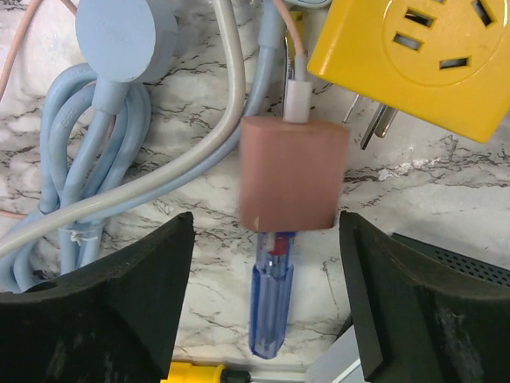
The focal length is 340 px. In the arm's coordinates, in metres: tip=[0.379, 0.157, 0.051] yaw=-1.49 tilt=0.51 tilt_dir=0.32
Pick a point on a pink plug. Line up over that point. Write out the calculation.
Pink plug: pixel (289, 173)
Where the gripper would land: (269, 220)
Gap right in the picture ~ 0.010 m
Gap up in the picture ~ 0.023 m
Picture right, in the arm's axes = (cos(yaw), sin(yaw)) = (cos(-1.49), sin(-1.49)) = (0.081, -0.997)
Picture up, in the arm's axes = (-sin(yaw), cos(yaw)) = (0.997, 0.081)
Move = gap right * picture right + gap up * picture up = 0.010 * (0.081, -0.997) + 0.023 * (0.997, 0.081) = (0.024, -0.008) m
Goal = tip + move = (0.379, 0.157) + (0.024, -0.008) = (0.403, 0.149) m
Length of the move = sqrt(0.024**2 + (-0.008)**2) = 0.025 m
Lined up before moving (within 0.02 m)? 0.025 >= 0.02, so no
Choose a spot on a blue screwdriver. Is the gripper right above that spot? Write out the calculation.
Blue screwdriver: pixel (273, 309)
Where the gripper would land: (269, 220)
Gap right in the picture ~ -0.002 m
Gap up in the picture ~ -0.058 m
Picture right, in the arm's axes = (cos(yaw), sin(yaw)) = (cos(-1.49), sin(-1.49)) = (0.081, -0.997)
Picture up, in the arm's axes = (-sin(yaw), cos(yaw)) = (0.997, 0.081)
Move = gap right * picture right + gap up * picture up = -0.002 * (0.081, -0.997) + (-0.058) * (0.997, 0.081) = (-0.058, -0.003) m
Goal = tip + move = (0.379, 0.157) + (-0.058, -0.003) = (0.321, 0.154) m
Length of the move = sqrt((-0.058)**2 + (-0.003)**2) = 0.058 m
Lined up (within 0.02 m)? 0.058 >= 0.02, so no
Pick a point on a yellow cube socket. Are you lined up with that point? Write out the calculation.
Yellow cube socket: pixel (429, 32)
Where the gripper would land: (269, 220)
Gap right in the picture ~ 0.051 m
Gap up in the picture ~ 0.074 m
Picture right, in the arm's axes = (cos(yaw), sin(yaw)) = (cos(-1.49), sin(-1.49)) = (0.081, -0.997)
Picture up, in the arm's axes = (-sin(yaw), cos(yaw)) = (0.997, 0.081)
Move = gap right * picture right + gap up * picture up = 0.051 * (0.081, -0.997) + 0.074 * (0.997, 0.081) = (0.078, -0.045) m
Goal = tip + move = (0.379, 0.157) + (0.078, -0.045) = (0.457, 0.112) m
Length of the move = sqrt(0.078**2 + (-0.045)**2) = 0.090 m
Lined up (within 0.02 m)? 0.090 >= 0.02, so no
